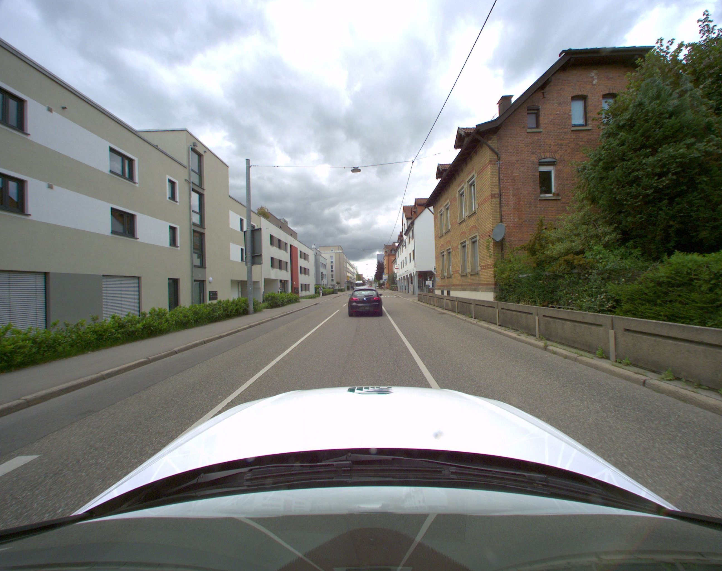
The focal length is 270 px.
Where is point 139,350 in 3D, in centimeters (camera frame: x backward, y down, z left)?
(-681, 167, 572)

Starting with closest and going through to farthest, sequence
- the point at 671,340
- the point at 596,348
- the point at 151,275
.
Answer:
the point at 671,340 → the point at 596,348 → the point at 151,275

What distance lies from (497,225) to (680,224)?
6.46 m

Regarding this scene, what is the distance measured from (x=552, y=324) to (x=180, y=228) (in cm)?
2020

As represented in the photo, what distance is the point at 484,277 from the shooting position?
14053 millimetres

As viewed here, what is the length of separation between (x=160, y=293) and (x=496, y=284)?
18227 mm

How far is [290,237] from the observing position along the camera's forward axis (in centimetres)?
4172

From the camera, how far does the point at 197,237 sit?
20.3 meters

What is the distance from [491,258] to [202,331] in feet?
42.2

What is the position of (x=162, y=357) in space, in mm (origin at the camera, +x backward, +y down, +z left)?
(-6564, 1770, 4949)

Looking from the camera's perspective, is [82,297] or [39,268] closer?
[39,268]

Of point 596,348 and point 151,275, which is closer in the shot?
point 596,348

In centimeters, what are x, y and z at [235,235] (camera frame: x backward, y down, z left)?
(-2457, -437, 1189)

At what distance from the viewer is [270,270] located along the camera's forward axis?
1288 inches

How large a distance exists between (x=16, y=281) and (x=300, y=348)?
10822 millimetres

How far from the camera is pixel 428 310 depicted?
16140 mm

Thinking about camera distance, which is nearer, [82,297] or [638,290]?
[638,290]

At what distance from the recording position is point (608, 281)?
22.1 ft

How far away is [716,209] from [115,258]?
20.9 m

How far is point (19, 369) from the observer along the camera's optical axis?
5448 millimetres

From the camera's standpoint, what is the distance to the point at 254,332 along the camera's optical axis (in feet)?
33.2

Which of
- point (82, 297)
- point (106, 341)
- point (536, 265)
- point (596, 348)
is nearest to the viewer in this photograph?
point (596, 348)

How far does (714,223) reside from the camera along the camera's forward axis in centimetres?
592
